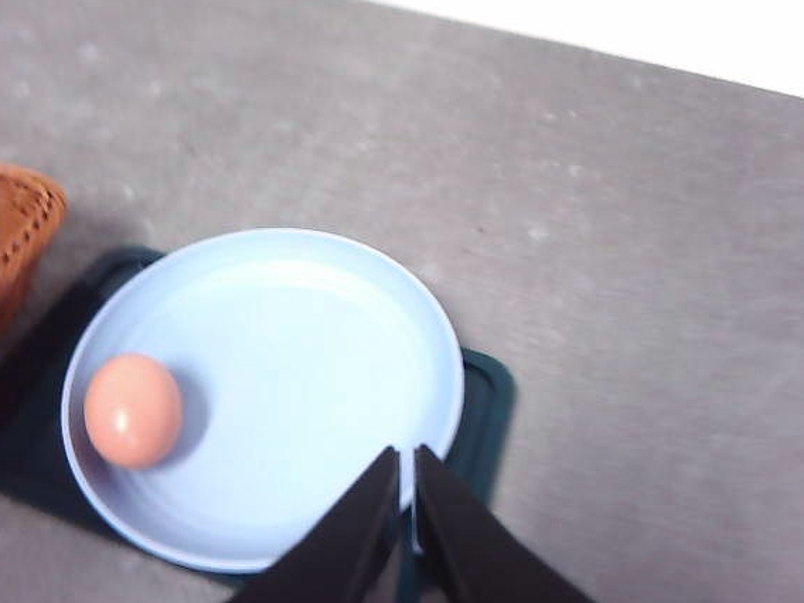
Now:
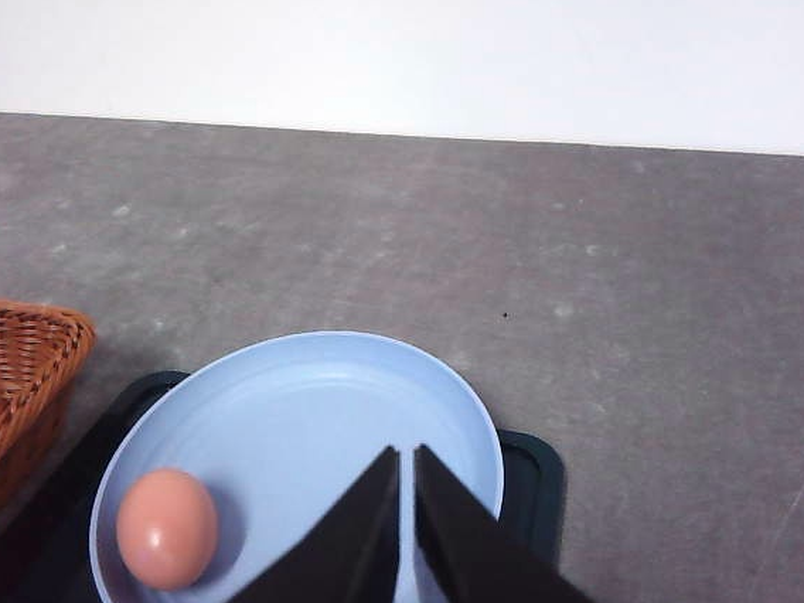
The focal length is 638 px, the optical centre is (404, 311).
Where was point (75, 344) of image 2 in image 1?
[46, 214]
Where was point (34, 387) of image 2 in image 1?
[4, 256]
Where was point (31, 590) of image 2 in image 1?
[2, 454]
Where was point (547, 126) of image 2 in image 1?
[551, 22]
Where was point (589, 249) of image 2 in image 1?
[572, 170]
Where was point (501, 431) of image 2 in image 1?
[463, 349]
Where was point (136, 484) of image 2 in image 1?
[110, 368]
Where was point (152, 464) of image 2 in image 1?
[123, 345]
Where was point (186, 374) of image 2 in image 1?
[156, 254]
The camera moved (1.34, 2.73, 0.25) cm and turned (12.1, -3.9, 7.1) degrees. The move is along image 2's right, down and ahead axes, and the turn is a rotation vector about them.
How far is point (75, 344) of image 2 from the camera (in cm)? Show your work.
Same point in image 1: (46, 214)
Lens distortion: small
Without the rotation = (46, 214) rotated by (-12.1, 3.9, -7.1) degrees = (101, 391)
Shift in y = 391 − 344 = 47 px
Pixels from centre = 391 − 311 = 80 px
Depth = (focal length × move down − pixels from centre × move ahead) / shift = (638 × 2.73 − 80 × 0.25) / 47 = (1741.74 − 20) / 47 = 1721.74 / 47 = 36.6 cm
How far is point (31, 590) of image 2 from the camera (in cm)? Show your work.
Same point in image 1: (2, 454)
Lens distortion: small
Without the rotation = (2, 454) rotated by (-12.1, 3.9, -7.1) degrees = (61, 645)
Shift in y = 645 − 590 = 55 px
Pixels from centre = 645 − 311 = 334 px
Depth = (focal length × move down − pixels from centre × move ahead) / shift = (638 × 2.73 − 334 × 0.25) / 55 = (1741.74 − 83.5) / 55 = 1658.24 / 55 = 30.1 cm
